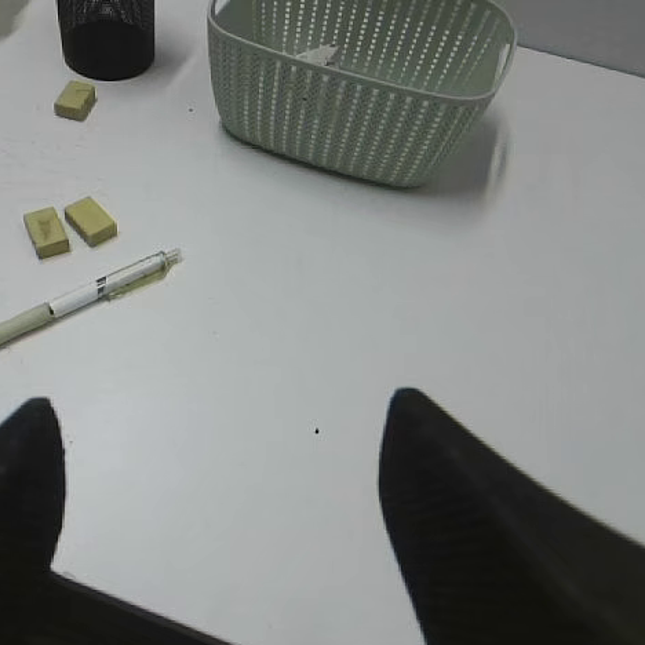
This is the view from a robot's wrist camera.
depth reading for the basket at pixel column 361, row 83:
44 centimeters
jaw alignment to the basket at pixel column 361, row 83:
right by 9 centimeters, up by 2 centimeters
